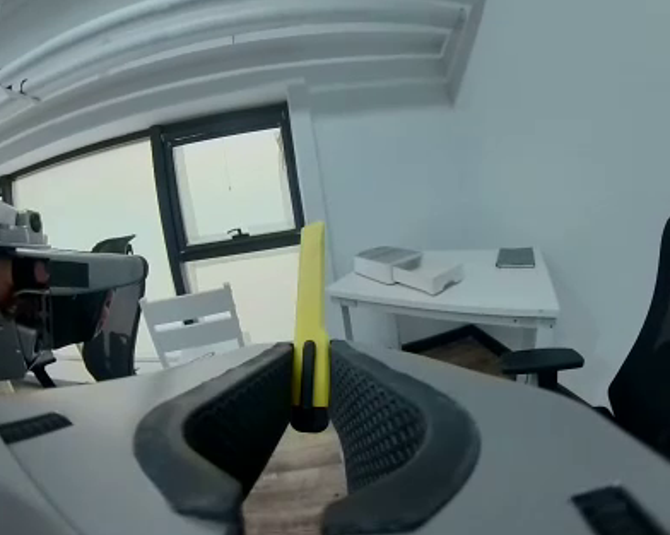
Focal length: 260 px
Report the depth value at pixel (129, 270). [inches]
7.0 inches

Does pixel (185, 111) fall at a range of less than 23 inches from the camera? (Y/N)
N

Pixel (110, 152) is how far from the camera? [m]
1.319 meters

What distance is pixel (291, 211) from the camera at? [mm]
1668 millimeters

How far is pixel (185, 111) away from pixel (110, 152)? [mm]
718 millimeters

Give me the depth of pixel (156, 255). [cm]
155.5 centimeters

